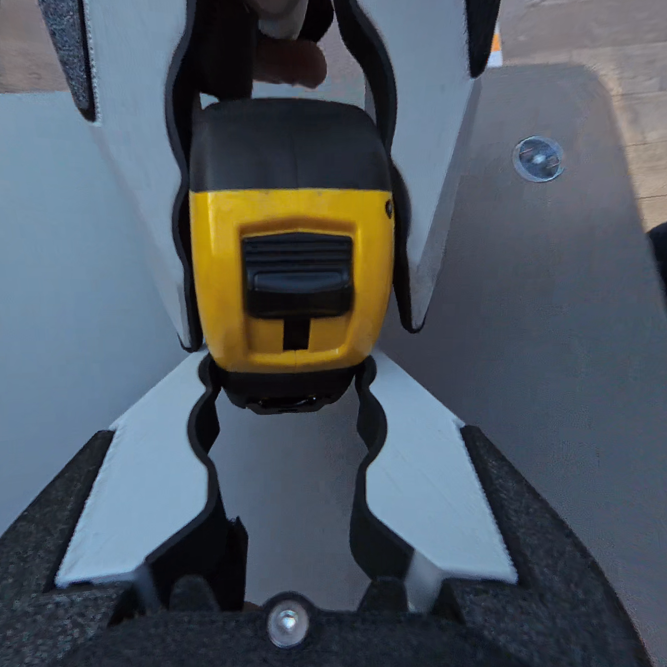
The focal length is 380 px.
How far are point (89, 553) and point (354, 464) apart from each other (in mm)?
181

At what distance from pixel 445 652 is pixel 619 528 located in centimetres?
25.5

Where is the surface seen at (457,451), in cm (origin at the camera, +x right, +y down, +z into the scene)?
(2.7, 2.7, 8.6)

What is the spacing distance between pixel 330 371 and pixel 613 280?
0.253 m

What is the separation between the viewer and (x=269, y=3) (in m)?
0.120

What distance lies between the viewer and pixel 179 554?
0.194 feet

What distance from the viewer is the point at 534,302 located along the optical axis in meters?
0.268

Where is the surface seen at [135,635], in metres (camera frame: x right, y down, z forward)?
(-0.026, 0.040, 0.043)

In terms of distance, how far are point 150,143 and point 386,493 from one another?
101 mm

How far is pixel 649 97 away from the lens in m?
1.317

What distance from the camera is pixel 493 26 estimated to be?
0.100 m

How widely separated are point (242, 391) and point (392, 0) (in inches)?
4.00

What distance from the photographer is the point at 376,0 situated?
0.097m

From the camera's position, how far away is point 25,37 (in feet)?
3.712

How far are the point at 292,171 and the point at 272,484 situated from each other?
178 millimetres

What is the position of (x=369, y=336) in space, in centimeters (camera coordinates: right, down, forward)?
(0.9, 0.2, 10.4)

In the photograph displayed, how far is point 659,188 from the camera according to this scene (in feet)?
4.058

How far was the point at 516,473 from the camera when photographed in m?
0.081
